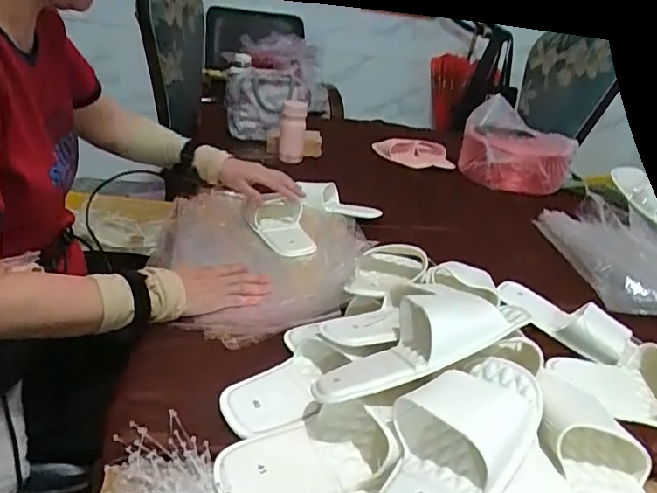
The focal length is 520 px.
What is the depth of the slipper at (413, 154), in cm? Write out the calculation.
Edge pixels: (372, 148), (446, 153)
True size across the line of sight ≈ 24.3 cm
Size in the image = √((446 − 372)² + (153 − 148)²) = 74 px
Depth = focal length × true size / size in the image = 520 × 24.3 / 74 = 170.8 cm
